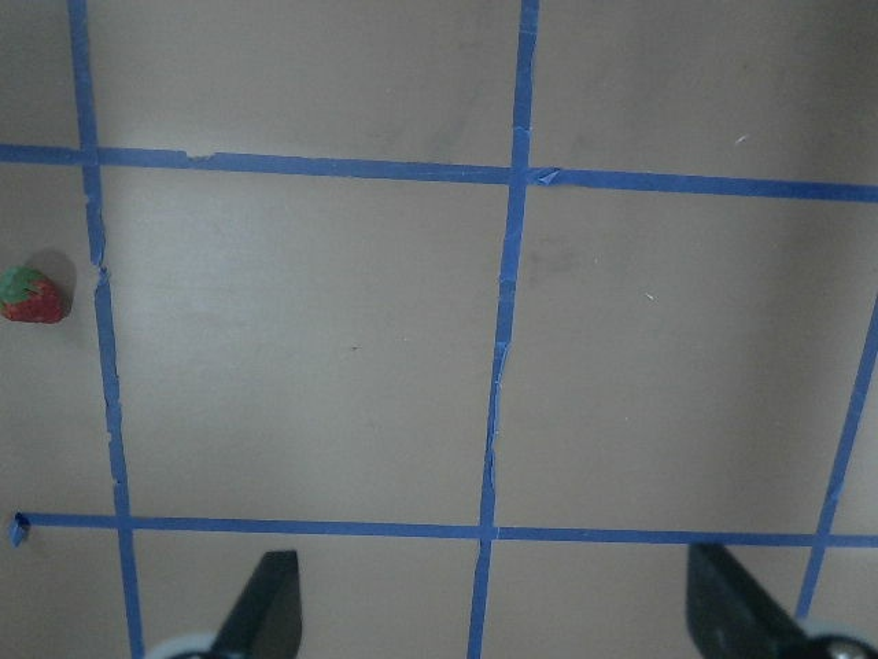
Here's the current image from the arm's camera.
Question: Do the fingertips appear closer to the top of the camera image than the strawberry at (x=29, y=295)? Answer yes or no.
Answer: No.

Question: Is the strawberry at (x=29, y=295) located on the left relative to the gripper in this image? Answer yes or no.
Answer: Yes

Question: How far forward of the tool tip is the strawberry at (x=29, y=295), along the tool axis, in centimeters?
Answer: It's 19.5 cm.

